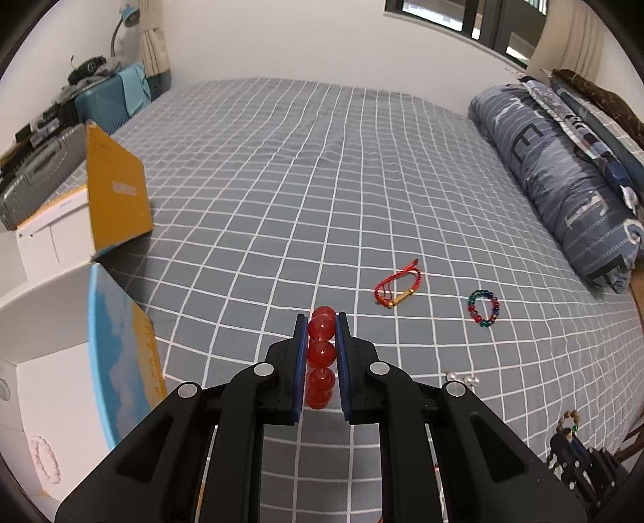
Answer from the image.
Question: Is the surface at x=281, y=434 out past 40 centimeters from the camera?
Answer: No.

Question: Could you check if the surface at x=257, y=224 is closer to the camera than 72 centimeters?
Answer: Yes.

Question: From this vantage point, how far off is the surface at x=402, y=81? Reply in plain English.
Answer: In this image, the depth of the surface at x=402, y=81 is roughly 78.9 centimeters.

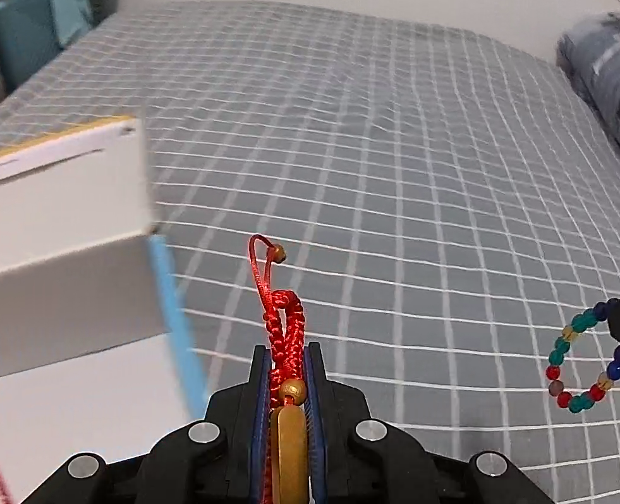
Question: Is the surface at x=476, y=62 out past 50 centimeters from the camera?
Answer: Yes.

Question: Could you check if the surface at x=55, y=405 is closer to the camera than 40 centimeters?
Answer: Yes.

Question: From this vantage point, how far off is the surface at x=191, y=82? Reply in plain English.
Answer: In this image, the depth of the surface at x=191, y=82 is roughly 70.0 centimeters.

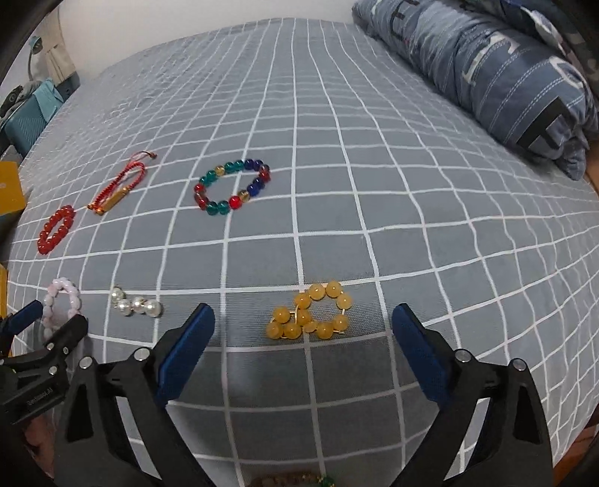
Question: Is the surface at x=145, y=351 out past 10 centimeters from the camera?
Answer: No.

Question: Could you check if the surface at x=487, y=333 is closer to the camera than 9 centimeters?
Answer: No.

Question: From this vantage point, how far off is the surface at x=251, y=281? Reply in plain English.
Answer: In this image, the depth of the surface at x=251, y=281 is roughly 14.2 centimeters.

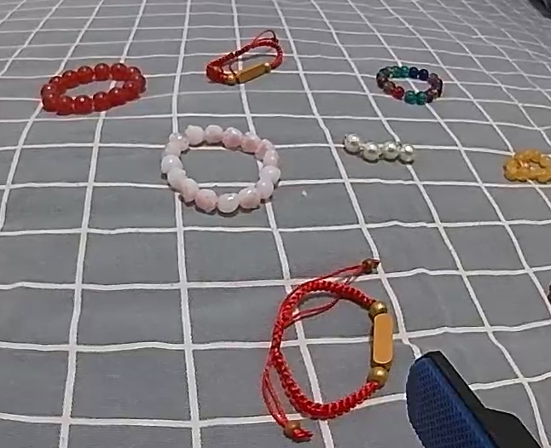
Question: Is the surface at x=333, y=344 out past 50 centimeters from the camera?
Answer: No.

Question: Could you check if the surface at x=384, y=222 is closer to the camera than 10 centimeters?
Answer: No.

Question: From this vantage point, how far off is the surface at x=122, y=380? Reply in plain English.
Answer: In this image, the depth of the surface at x=122, y=380 is roughly 19.9 centimeters.

